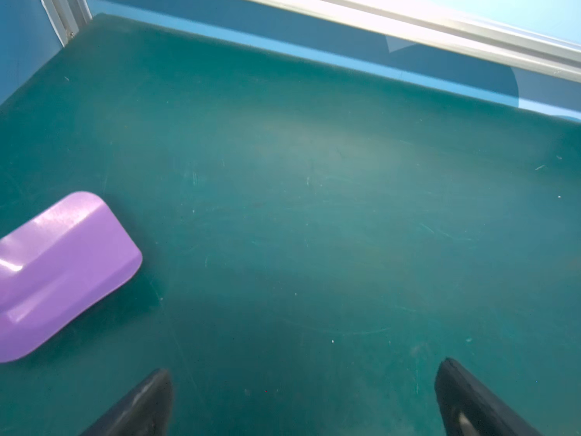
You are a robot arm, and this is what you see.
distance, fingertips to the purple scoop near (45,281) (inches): 5.8
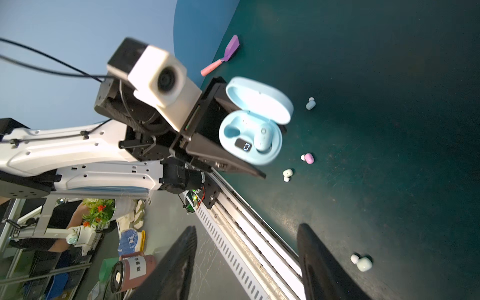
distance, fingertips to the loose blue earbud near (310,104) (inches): 13.8
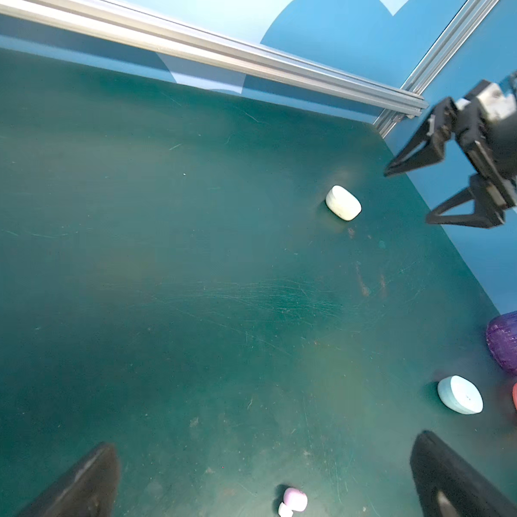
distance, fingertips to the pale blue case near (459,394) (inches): 16.2
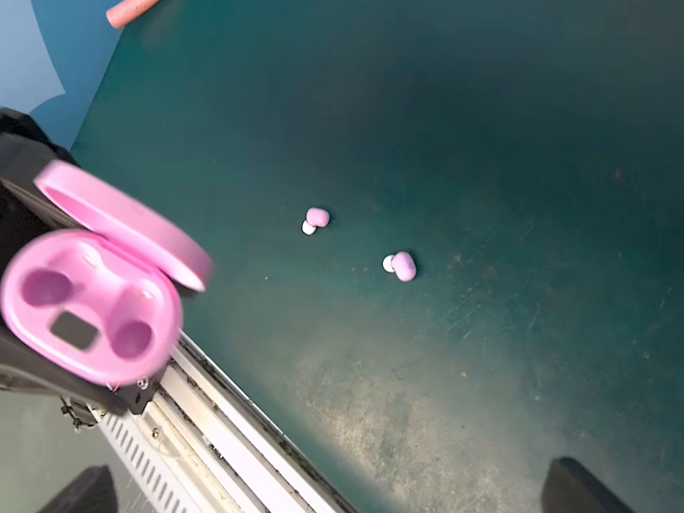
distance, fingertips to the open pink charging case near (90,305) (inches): 3.4
